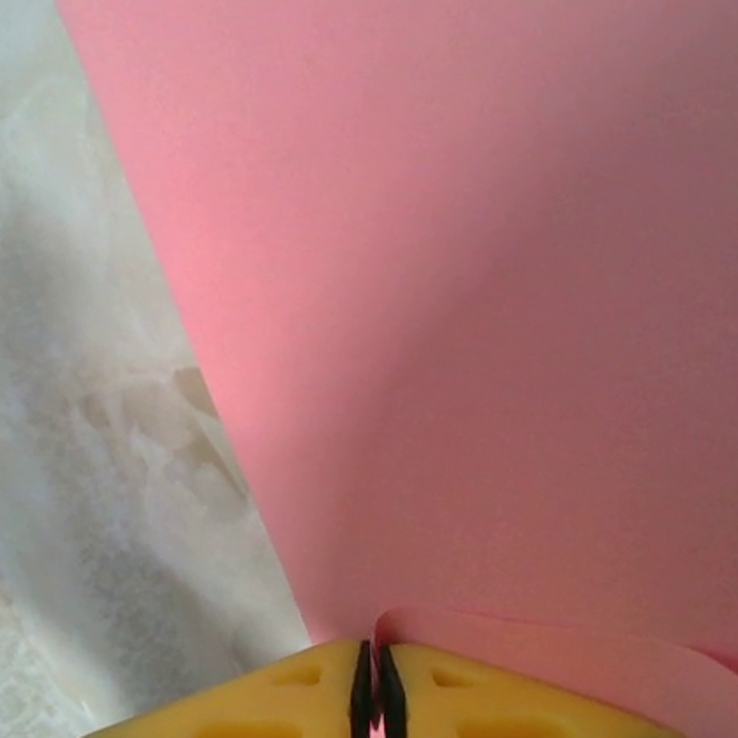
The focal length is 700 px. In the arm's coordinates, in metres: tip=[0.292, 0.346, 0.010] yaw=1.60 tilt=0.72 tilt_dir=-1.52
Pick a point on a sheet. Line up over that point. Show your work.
Sheet: pixel (573, 298)
Spot straight below the gripper: (383, 672)
Gap right in the picture ≈ 0.021 m
Gap up in the picture ≈ 0.055 m
Picture right, in the arm's axes = (cos(yaw), sin(yaw)) = (cos(1.60), sin(1.60)) = (-0.029, 1.000)
Picture up, in the arm's axes = (-sin(yaw), cos(yaw)) = (-1.000, -0.029)
Move = gap right * picture right + gap up * picture up = 0.021 * (-0.029, 1.000) + 0.055 * (-1.000, -0.029) = (-0.056, 0.019) m
Target = tip + move = (0.292, 0.346) + (-0.056, 0.019) = (0.236, 0.365) m
Distance to move = sqrt((-0.056)^2 + 0.019^2) = 0.059 m
Lined up before the move (within 0.02 m)? 0.059 >= 0.02, so no
